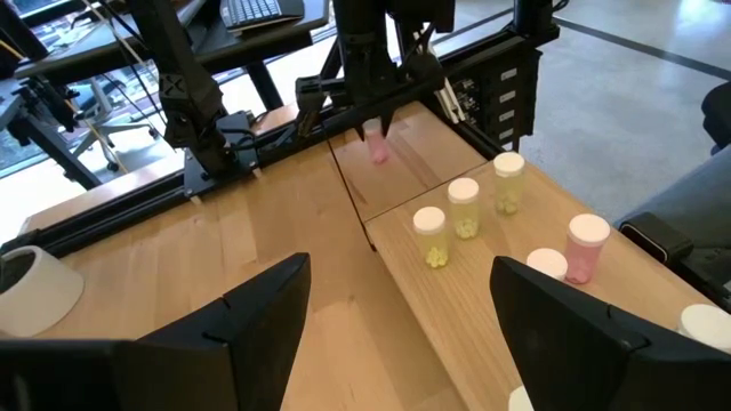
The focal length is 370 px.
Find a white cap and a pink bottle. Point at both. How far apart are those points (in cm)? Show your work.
White cap: at (430, 218), depth ≈ 31.5 cm
Pink bottle: at (589, 230), depth ≈ 26.8 cm
Offset across the image ≈ 11.0 cm
Depth offset = 31.5 - 26.8 = 4.7 cm
Distance = √(offset across the image² + depth offset²) = √(11.0² + 4.7²) = 12.0 cm
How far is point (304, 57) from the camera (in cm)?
243.9
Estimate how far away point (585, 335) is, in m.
0.066
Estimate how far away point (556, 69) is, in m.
2.180
